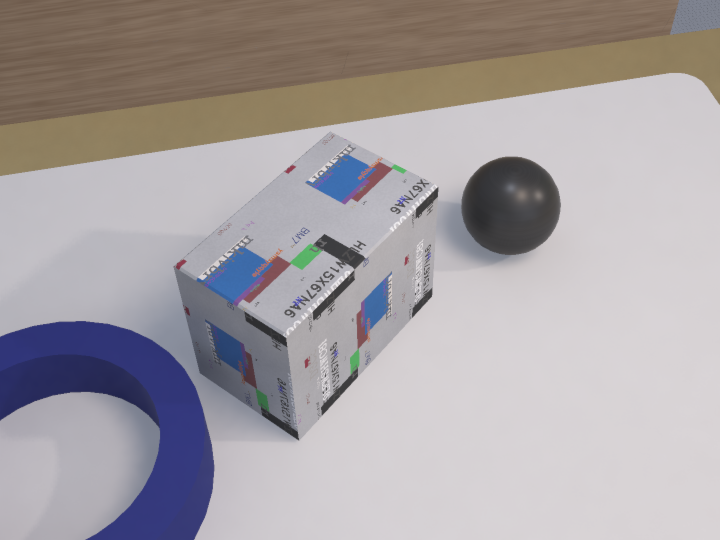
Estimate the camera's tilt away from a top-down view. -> 41 deg
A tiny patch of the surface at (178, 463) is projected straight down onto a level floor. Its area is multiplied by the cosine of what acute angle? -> 0 deg
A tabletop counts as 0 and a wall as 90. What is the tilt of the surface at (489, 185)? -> 35 deg
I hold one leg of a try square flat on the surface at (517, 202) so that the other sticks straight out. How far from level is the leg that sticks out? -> 50 deg
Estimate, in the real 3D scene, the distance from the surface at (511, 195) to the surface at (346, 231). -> 0.080 meters
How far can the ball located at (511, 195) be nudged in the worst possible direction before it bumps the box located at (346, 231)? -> 0.025 meters
